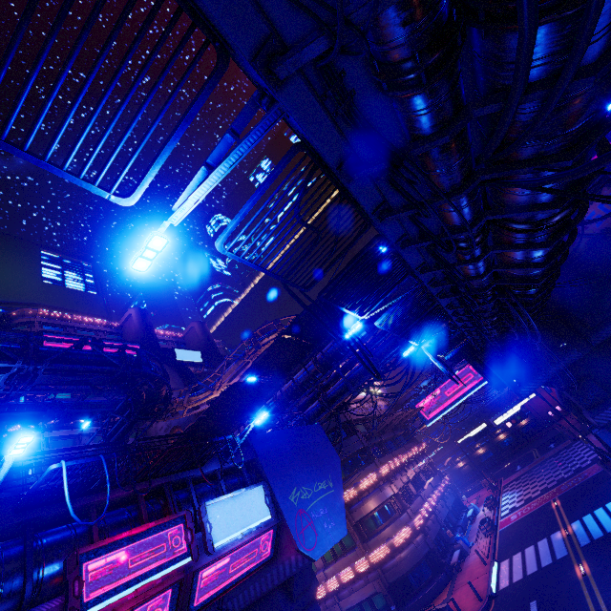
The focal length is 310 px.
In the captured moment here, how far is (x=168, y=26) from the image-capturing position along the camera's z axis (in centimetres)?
299

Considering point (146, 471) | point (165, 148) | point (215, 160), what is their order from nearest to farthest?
point (165, 148), point (215, 160), point (146, 471)

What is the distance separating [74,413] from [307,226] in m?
27.9

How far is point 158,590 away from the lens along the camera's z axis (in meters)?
9.07

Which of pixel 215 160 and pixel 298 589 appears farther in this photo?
pixel 298 589

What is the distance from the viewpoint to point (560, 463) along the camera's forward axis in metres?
34.1

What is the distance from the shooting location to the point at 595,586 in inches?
573

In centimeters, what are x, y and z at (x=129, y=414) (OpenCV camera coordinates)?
(-1384, 859, 2400)

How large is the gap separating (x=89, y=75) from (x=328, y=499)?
19186 mm

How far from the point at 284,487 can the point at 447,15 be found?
17.1 m

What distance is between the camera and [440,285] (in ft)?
32.8

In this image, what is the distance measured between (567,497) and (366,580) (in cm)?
1807

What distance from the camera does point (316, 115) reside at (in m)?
4.07

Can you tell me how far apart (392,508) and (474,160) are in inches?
1245

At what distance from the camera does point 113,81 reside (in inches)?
121

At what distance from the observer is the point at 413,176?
4242mm

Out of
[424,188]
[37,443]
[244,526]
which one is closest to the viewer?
[424,188]

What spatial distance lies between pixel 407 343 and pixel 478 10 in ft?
63.7

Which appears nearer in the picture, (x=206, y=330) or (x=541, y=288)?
(x=541, y=288)

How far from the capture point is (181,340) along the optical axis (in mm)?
73812

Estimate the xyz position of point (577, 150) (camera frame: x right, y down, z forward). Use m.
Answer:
(4.04, -2.31, 4.55)

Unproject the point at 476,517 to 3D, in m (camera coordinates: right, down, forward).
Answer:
(19.84, 24.60, 35.38)

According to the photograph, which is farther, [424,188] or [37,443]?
[37,443]
